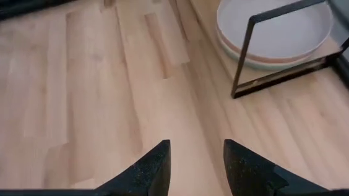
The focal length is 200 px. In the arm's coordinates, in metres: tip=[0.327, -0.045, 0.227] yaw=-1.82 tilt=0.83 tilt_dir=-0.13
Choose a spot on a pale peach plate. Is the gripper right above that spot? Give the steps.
Pale peach plate: at (265, 60)
Spot straight below the gripper: (206, 190)
Gap right in the image: about 0.104 m
Gap up in the image: about 0.181 m
Image right, in the arm's axes = (cos(yaw), sin(yaw)) = (cos(-1.82), sin(-1.82)) = (-0.247, -0.969)
Image up, in the arm's axes = (-sin(yaw), cos(yaw)) = (0.969, -0.247)
Move = gap right * image right + gap up * image up = 0.104 * (-0.247, -0.969) + 0.181 * (0.969, -0.247) = (0.150, -0.145) m
New position = tip + move = (0.327, -0.045) + (0.150, -0.145) = (0.477, -0.190) m
Length of the move = sqrt(0.150^2 + (-0.145)^2) = 0.209 m
Lined up (within 0.02 m)? 0.209 >= 0.02, so no
